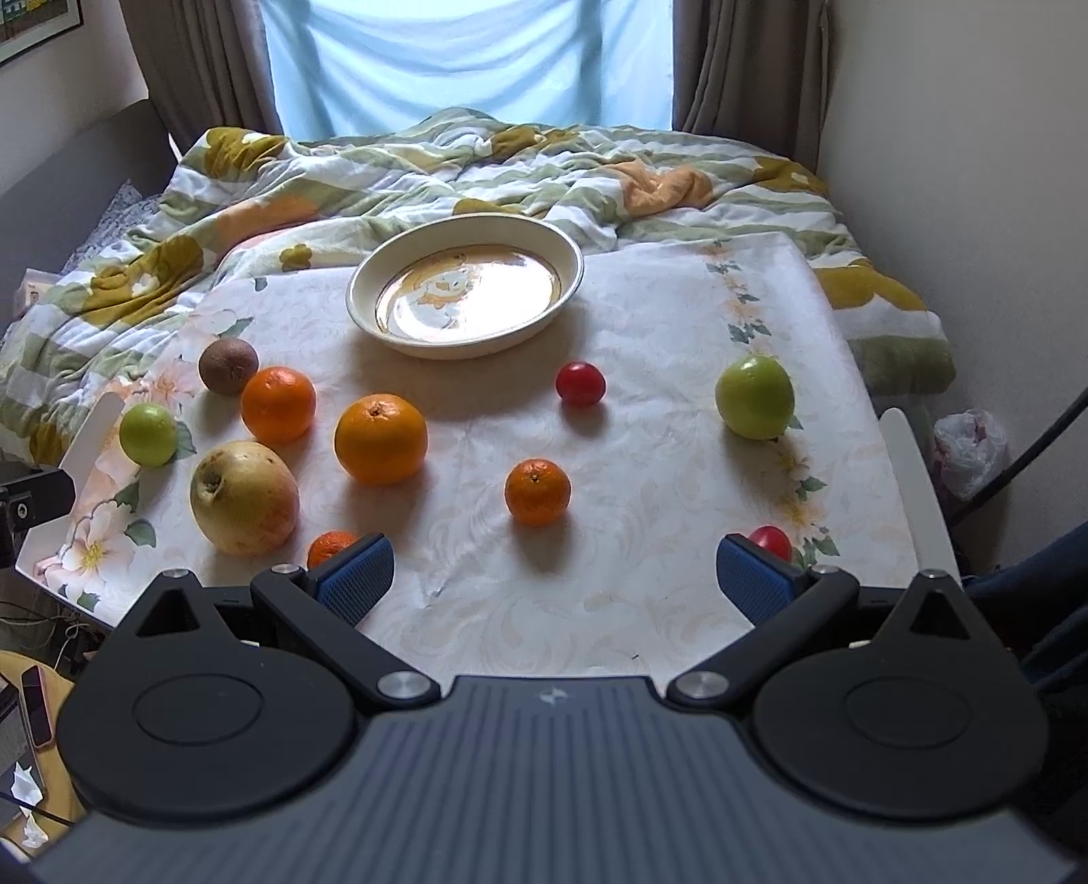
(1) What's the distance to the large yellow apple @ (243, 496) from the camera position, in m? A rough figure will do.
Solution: 0.24 metres
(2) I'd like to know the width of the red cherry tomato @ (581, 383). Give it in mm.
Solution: 32 millimetres
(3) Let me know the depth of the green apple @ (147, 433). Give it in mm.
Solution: 295 millimetres
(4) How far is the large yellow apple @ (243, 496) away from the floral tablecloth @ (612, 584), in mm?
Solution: 210 millimetres
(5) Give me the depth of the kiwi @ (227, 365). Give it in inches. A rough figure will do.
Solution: 13 inches
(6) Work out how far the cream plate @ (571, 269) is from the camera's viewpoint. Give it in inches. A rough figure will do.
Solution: 16 inches
